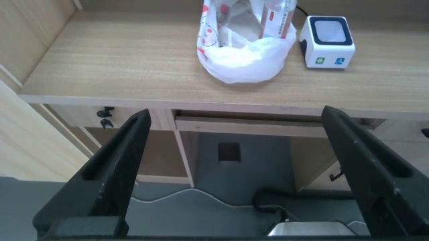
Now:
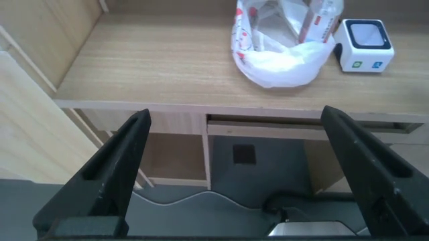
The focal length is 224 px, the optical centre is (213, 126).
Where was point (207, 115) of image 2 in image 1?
[174, 111]
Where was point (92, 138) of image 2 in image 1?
[66, 134]
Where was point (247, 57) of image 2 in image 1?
[206, 53]
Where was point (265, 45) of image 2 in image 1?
[233, 41]
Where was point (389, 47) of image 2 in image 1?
[350, 43]
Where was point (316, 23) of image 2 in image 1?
[270, 19]
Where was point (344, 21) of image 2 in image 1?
[309, 17]
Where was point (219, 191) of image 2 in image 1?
[203, 188]
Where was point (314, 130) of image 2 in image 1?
[279, 126]
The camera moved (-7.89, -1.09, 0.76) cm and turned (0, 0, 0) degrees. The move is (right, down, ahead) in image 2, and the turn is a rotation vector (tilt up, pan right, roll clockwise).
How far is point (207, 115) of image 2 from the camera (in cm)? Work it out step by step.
Match in image 1: (174, 111)
Lens distortion: small
Without the rotation = (174, 111) rotated by (0, 0, 0) degrees = (174, 111)
Shift in x = 174 − 207 = -33 px
Pixels from centre = 174 − 213 = -39 px
Depth = (focal length × move right − pixels from centre × move ahead) / shift = (224 × (-7.89) − (-39) × 0.76) / (-33) = (-1767.36 − (-29.64)) / (-33) = -1737.72 / (-33) = 52.7 cm
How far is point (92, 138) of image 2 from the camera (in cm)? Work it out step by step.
Match in image 1: (66, 134)
Lens distortion: small
Without the rotation = (66, 134) rotated by (0, 0, 0) degrees = (66, 134)
Shift in x = 66 − 92 = -26 px
Pixels from centre = 66 − 213 = -147 px
Depth = (focal length × move right − pixels from centre × move ahead) / shift = (224 × (-7.89) − (-147) × 0.76) / (-26) = (-1767.36 − (-111.72)) / (-26) = -1655.64 / (-26) = 63.7 cm
